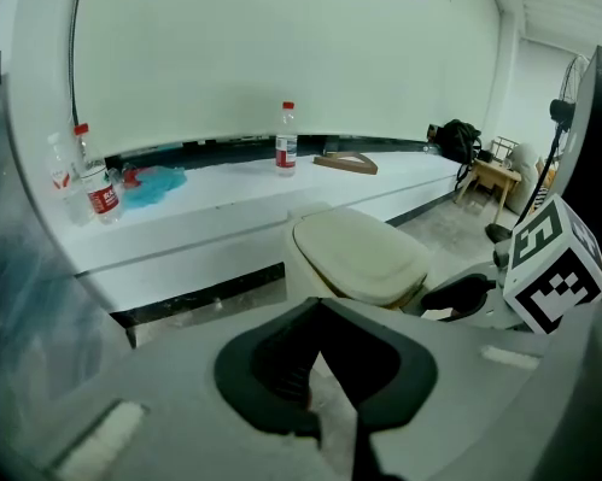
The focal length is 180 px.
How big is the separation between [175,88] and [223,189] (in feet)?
1.065

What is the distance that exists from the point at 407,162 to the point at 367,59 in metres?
0.589

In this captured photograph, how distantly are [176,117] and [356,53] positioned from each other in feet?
2.239

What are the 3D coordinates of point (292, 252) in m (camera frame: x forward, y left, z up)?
(0.301, 0.014, -0.020)

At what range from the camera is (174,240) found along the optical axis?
0.410 m

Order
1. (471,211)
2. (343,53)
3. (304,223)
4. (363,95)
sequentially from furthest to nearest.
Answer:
(471,211) → (363,95) → (343,53) → (304,223)

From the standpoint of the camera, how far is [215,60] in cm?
33.2

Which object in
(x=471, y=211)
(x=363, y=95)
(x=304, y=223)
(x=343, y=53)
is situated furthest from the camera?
(x=471, y=211)

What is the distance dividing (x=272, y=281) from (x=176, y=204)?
44.3cm

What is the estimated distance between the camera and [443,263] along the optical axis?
2.758 ft

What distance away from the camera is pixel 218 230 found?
45.6cm

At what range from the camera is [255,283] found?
0.675 m

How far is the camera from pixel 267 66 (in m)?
0.399

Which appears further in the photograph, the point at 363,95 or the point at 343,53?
the point at 363,95

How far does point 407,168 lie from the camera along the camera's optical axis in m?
0.778

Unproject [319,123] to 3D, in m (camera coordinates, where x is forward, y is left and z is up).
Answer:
(0.604, -0.066, 0.447)

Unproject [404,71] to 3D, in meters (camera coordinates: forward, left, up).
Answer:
(0.577, -0.509, 0.816)

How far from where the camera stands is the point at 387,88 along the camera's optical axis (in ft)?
2.009

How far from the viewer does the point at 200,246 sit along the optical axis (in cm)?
46.1

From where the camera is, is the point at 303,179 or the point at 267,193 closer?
the point at 267,193

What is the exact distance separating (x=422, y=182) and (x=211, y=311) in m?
1.206

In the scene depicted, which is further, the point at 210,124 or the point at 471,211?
the point at 471,211

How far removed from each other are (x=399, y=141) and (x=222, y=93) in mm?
1100
